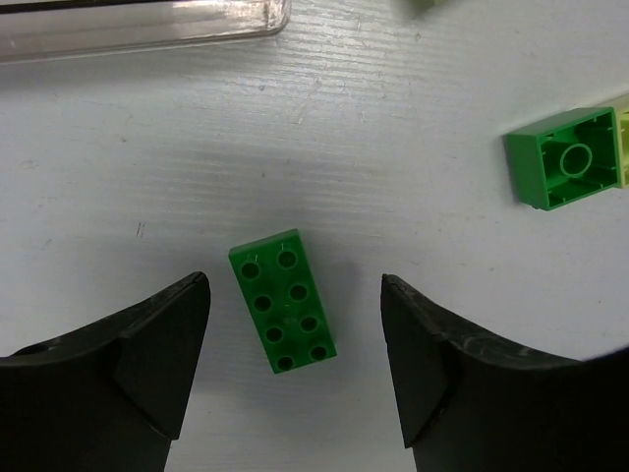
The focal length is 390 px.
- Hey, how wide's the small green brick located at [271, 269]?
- 3.0 centimetres
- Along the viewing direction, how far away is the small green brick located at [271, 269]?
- 16.5 centimetres
